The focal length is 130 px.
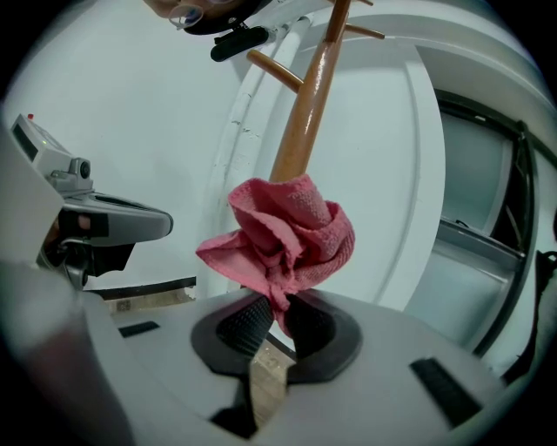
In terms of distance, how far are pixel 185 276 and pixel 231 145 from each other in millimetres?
731

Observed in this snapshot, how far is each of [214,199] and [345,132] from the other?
537mm

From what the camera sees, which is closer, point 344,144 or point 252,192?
point 252,192

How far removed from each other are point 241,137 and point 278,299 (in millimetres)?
427

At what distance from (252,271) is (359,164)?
0.42 metres

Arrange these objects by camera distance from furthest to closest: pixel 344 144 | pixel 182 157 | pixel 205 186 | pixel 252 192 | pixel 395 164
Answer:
pixel 205 186 → pixel 182 157 → pixel 344 144 → pixel 395 164 → pixel 252 192

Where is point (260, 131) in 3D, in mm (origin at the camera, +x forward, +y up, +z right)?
(360, 276, -58)

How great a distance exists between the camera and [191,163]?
477 mm

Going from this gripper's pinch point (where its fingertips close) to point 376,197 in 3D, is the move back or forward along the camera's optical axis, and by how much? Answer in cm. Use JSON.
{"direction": "forward", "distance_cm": 21.3}

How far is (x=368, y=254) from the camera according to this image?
1.074ft

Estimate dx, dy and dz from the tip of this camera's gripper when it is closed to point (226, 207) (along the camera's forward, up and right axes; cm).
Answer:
(30.2, 9.6, -16.4)

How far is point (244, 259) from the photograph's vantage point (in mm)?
97

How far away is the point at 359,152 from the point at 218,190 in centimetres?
51.0

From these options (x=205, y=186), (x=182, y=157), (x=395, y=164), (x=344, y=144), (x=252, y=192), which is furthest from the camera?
(x=205, y=186)

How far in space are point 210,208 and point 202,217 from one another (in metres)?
0.08

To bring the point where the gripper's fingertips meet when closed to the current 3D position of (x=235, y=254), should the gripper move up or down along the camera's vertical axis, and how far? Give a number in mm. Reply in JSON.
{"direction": "up", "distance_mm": 27}

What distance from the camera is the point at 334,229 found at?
3.09 inches

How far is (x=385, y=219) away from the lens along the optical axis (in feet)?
1.00

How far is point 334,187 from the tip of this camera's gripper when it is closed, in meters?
0.37

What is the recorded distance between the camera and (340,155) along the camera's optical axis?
0.38 m

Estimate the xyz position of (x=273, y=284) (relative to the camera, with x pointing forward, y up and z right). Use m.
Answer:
(0.090, -0.046, -0.004)

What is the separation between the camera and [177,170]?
1.477ft

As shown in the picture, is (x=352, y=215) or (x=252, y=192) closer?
(x=252, y=192)

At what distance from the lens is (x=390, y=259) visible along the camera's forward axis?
0.965 feet

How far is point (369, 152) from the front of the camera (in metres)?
0.33

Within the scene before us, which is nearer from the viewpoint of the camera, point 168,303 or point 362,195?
point 362,195

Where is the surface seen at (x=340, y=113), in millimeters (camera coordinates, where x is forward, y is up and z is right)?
(377, 393, 224)
